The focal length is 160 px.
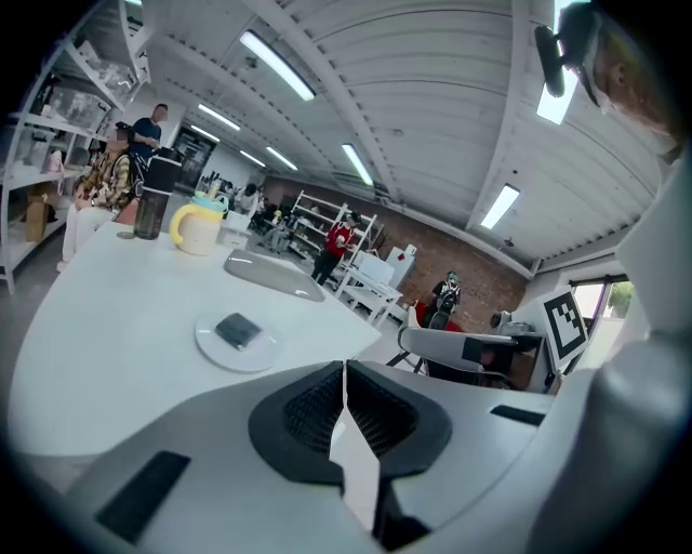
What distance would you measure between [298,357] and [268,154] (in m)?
6.503

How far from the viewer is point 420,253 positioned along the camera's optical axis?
149.36 inches

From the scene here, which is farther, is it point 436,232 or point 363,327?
point 436,232

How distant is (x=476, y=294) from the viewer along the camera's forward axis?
3118mm

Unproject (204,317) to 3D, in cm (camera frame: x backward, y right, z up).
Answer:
(-22.5, -23.6, -6.5)

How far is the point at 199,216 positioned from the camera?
34.3cm

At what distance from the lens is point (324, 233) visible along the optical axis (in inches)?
174.71

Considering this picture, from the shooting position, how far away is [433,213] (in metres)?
3.775

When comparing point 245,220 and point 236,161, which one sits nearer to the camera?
point 245,220

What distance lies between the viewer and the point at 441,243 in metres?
3.573

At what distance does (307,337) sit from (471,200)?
11.728ft

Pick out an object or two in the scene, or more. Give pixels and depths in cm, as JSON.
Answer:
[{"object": "plate", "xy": [212, 344], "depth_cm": 19.4}]

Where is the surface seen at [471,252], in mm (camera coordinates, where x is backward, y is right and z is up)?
(-3238, 2987, 620)

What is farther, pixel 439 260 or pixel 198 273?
pixel 439 260

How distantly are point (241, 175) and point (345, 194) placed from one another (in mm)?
3834

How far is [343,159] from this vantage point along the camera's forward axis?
3.605 metres

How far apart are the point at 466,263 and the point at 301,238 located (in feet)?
14.800

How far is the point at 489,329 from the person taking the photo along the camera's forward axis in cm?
288.8
